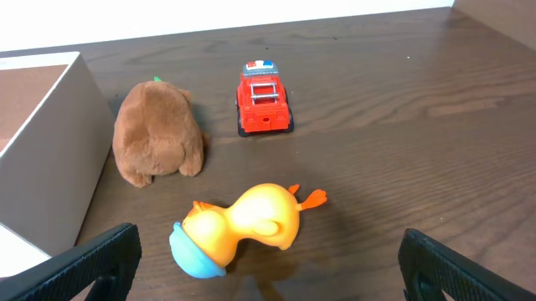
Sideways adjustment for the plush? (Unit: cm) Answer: Left: 9.7 centimeters
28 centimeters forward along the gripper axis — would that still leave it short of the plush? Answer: No
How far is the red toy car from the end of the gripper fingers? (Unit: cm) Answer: About 20.7 centimeters
